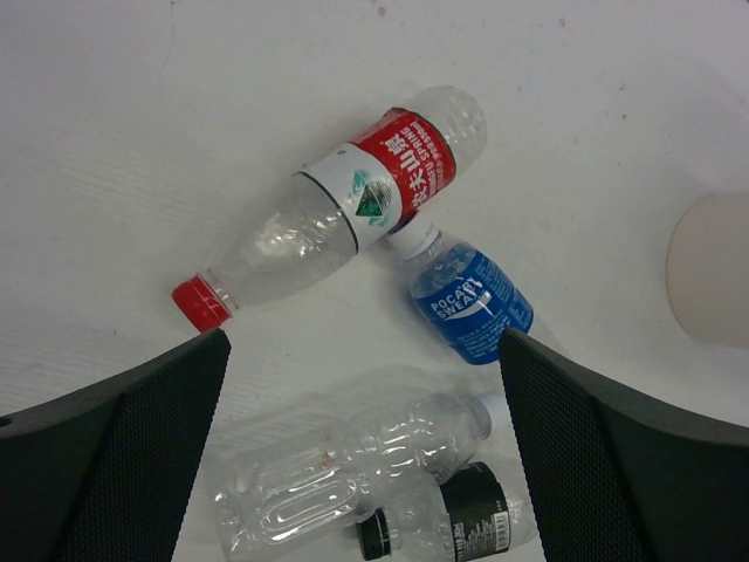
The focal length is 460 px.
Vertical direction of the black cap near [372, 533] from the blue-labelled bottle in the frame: down
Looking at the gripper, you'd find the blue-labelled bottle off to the right in this shot.
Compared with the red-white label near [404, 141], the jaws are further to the left in the image.
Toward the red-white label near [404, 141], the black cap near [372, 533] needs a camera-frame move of 2 cm right, 26 cm up and 3 cm back.
